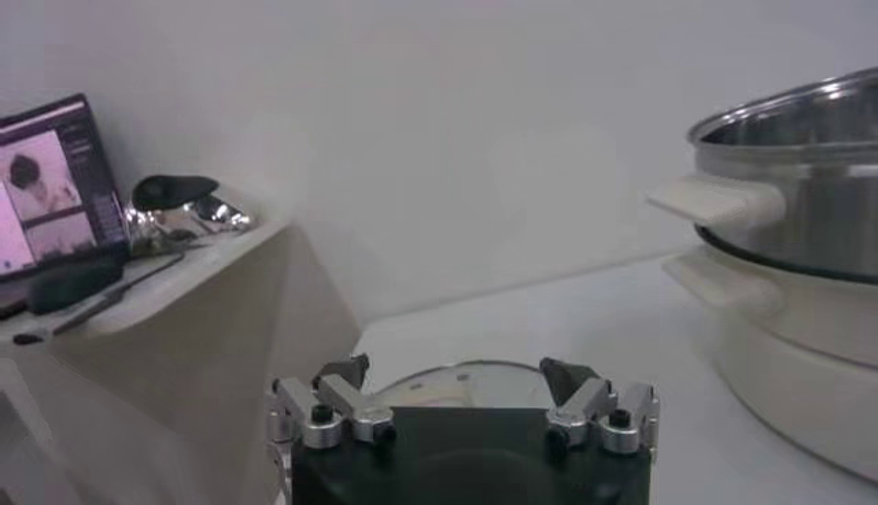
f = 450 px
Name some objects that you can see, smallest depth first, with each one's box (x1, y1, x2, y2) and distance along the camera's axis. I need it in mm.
1. white electric steamer pot: [649, 69, 878, 480], 248 mm
2. shiny silver object: [689, 69, 878, 283], 385 mm
3. shiny silver object: [125, 193, 255, 257], 660 mm
4. laptop: [0, 95, 128, 318], 726 mm

